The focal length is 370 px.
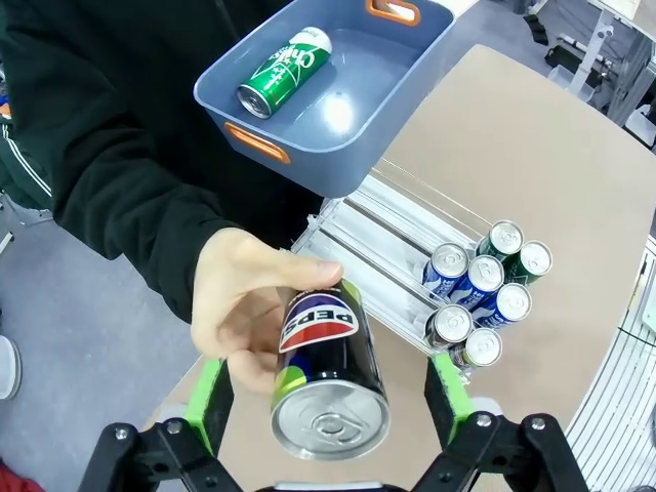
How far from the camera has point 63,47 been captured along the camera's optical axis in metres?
0.298

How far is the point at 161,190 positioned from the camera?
31.8cm

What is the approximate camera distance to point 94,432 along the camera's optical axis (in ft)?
4.536

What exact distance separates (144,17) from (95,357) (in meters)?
1.718

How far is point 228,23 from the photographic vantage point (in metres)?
0.435

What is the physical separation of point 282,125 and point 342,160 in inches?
5.73

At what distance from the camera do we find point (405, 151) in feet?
2.339

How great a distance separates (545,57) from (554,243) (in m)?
2.085

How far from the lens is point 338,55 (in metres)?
0.455

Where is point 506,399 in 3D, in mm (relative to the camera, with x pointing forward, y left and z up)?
(529, -295, -251)

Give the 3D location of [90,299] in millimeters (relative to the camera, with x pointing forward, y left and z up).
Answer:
(1645, 1257, -271)

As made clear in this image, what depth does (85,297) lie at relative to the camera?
1.651 metres

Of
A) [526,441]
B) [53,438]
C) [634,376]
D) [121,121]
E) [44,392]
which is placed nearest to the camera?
[526,441]

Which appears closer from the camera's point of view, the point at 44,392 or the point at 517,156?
the point at 517,156

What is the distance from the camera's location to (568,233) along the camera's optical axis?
2.017 feet

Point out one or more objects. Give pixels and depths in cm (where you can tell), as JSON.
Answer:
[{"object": "black Pepsi can", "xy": [328, 374]}, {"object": "dispenser lanes", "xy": [379, 236], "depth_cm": 65.0}]

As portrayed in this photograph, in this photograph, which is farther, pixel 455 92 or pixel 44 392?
pixel 44 392

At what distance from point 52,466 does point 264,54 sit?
7.153 ft
